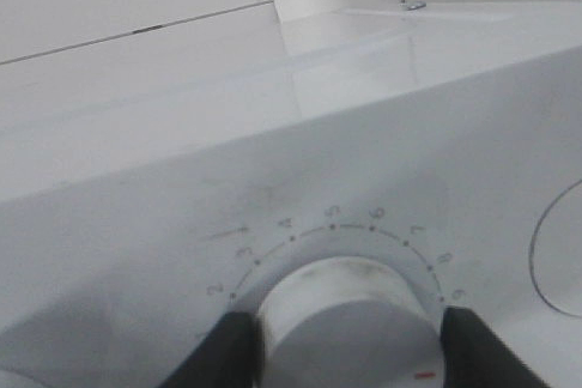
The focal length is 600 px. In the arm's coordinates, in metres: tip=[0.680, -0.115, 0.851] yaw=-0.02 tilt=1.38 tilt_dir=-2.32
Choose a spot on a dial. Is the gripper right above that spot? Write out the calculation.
Dial: at (343, 358)
Going straight down, the gripper lands at: (341, 358)
Error right in the image ≈ 0.002 m
Error up in the image ≈ 0.013 m
Image right, in the arm's axes = (cos(yaw), sin(yaw)) = (cos(-0.02), sin(-0.02)) = (1.000, -0.020)
Image up, in the arm's axes = (-sin(yaw), cos(yaw)) = (0.020, 1.000)
Move = error right × image right + error up × image up = 0.002 × (1.000, -0.020) + 0.013 × (0.020, 1.000) = (0.002, 0.013) m
New position = tip + move = (0.680, -0.115) + (0.002, 0.013) = (0.682, -0.102) m
Distance to move = √(0.002² + 0.013²) = 0.013 m
Lined up (within 0.02 m)? 0.013 < 0.02, so yes
